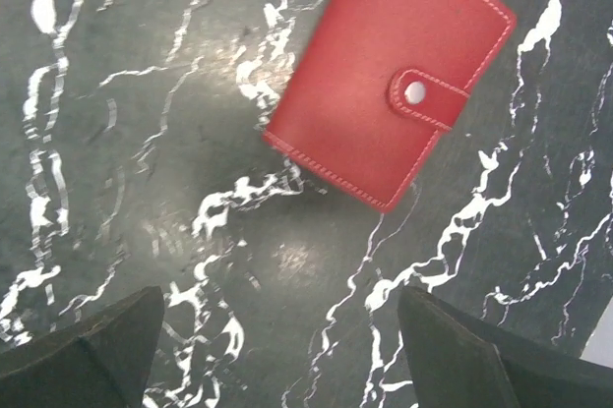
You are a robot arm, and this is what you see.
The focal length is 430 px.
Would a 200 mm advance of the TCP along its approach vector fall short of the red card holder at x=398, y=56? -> No.
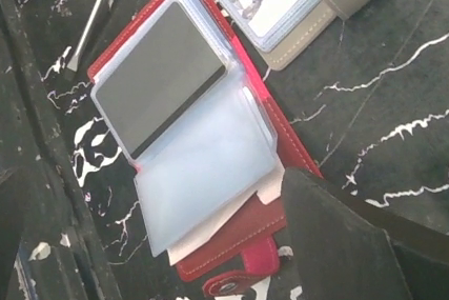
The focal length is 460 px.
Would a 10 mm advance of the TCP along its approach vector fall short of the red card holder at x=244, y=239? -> Yes.
